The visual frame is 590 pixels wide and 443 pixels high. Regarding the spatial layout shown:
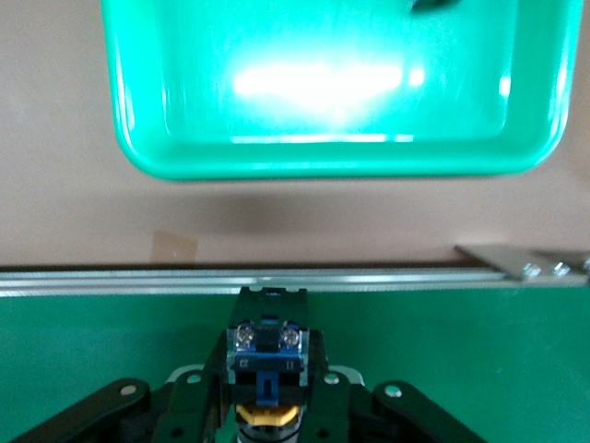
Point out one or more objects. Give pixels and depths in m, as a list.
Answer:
- button (266, 356): 0.117 m

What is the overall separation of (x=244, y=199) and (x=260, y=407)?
0.134 meters

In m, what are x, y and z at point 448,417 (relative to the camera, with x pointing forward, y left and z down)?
(0.097, -0.042, 0.054)

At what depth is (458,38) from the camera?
21.0cm

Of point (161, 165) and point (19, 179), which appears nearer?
point (161, 165)

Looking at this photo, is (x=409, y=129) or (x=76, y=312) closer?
(x=76, y=312)

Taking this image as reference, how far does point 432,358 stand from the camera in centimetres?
17.6

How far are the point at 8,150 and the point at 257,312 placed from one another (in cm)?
20.6

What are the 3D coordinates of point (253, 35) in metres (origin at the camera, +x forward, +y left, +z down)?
(0.209, 0.026, -0.111)

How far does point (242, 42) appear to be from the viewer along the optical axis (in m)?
0.210

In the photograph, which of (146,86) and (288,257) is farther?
(288,257)

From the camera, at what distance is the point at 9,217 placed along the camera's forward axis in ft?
0.757

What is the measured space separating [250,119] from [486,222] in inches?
6.54

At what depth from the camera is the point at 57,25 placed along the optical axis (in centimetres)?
20.8

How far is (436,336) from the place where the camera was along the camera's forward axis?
17.4 centimetres

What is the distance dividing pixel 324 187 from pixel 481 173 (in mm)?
93

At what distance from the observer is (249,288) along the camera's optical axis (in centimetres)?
15.2

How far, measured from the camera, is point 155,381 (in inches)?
6.93
